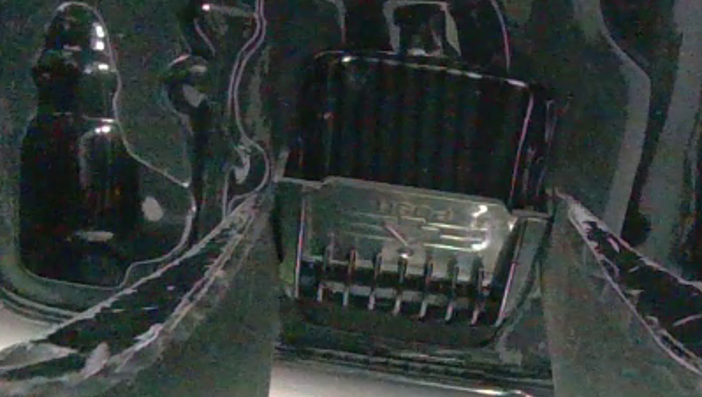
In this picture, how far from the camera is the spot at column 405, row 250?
16.9 cm.

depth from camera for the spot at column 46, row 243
17.8 cm.

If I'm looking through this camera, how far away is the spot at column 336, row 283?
17.4 cm.

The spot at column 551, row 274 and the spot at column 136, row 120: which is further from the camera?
The spot at column 136, row 120.

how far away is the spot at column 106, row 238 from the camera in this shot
17.8 cm.

